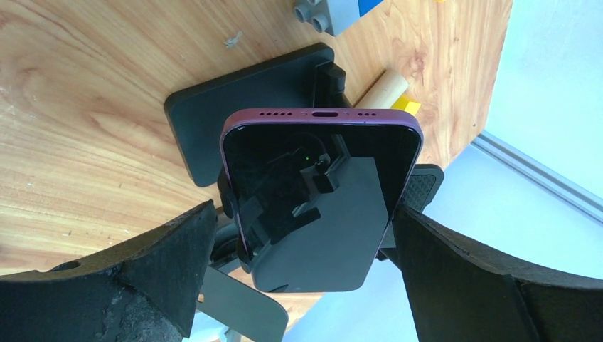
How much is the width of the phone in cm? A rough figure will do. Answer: 7
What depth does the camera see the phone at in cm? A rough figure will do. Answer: 11
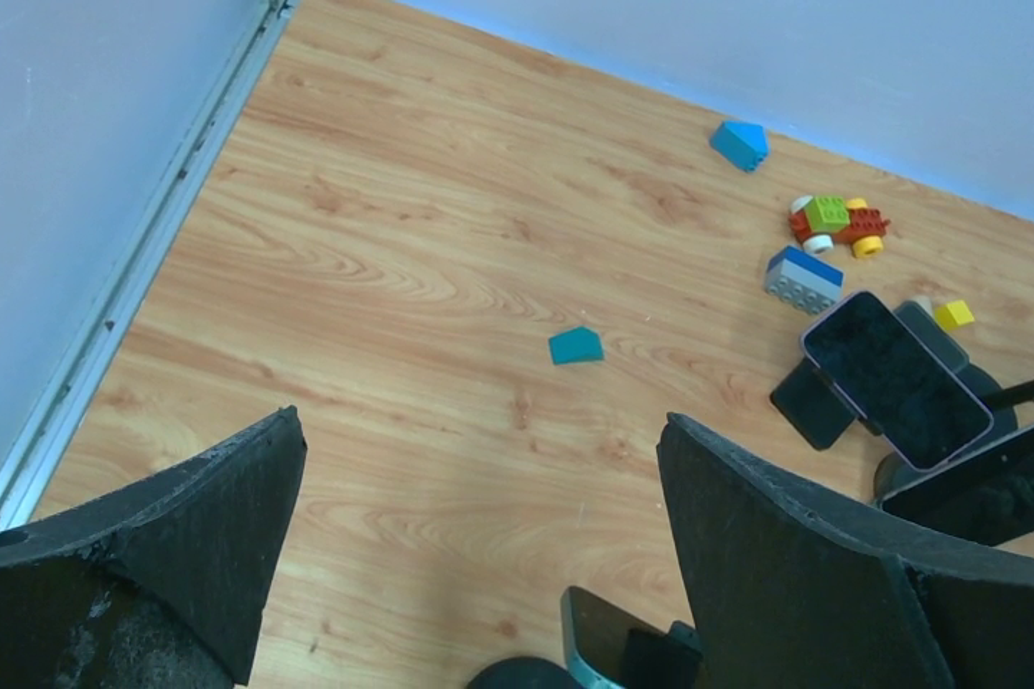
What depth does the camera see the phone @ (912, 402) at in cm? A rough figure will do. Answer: 50
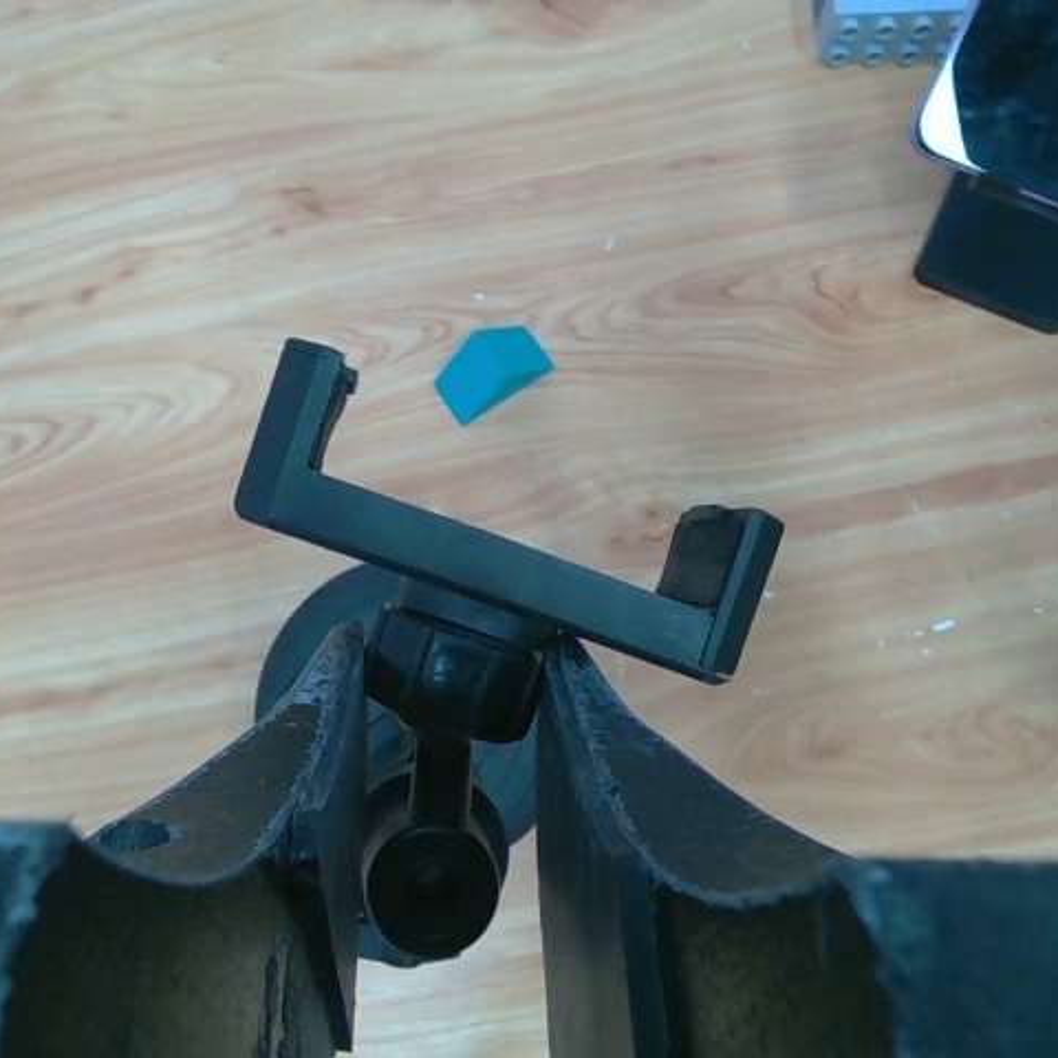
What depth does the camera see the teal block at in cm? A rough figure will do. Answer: 41
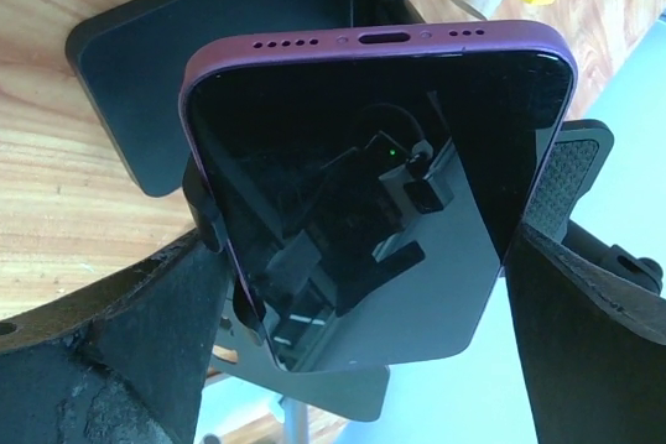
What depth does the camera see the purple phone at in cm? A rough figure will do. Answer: 10
